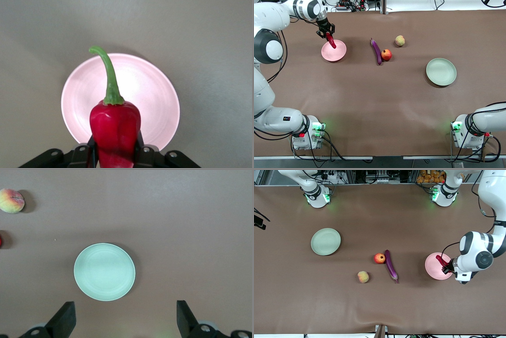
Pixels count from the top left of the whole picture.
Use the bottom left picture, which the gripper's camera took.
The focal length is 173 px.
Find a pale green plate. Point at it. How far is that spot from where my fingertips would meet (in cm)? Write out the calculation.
Where the fingertips would meet: at (126, 303), depth ≈ 16.4 cm
Pale green plate: at (104, 271), depth ≈ 63.9 cm
Forward = object depth − fingertip depth = 63.9 − 16.4 = 47.5 cm
Right of the fingertips ≈ -11.3 cm
Down from the fingertips ≈ 5.4 cm
Total distance = √(forward² + right² + down²) = √(47.5² + (-11.3)² + 5.4²) = 49.1 cm
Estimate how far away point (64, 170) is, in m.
0.576
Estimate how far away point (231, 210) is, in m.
0.593
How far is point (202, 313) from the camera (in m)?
0.678
